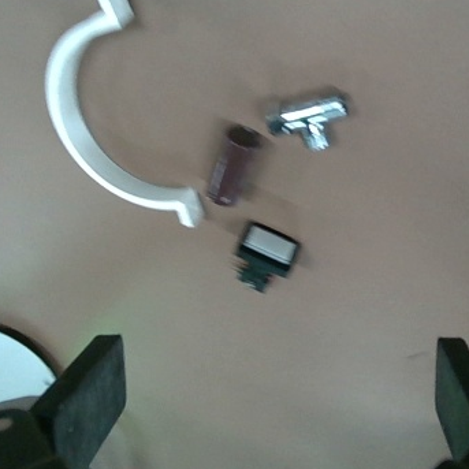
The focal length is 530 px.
Which side of the brown cylinder located at <233, 164>, left or right as the camera sees it, would you poke so that it slides closer to the white curved clip?
Answer:
right
If a pan meant to centre the white curved clip went the wrong way, which edge of the view would the white curved clip drift toward, left or right?
Answer:
left
Would it be wrong to say the gripper is to the right of the brown cylinder located at <233, 164> in the wrist camera image?
Answer:
no
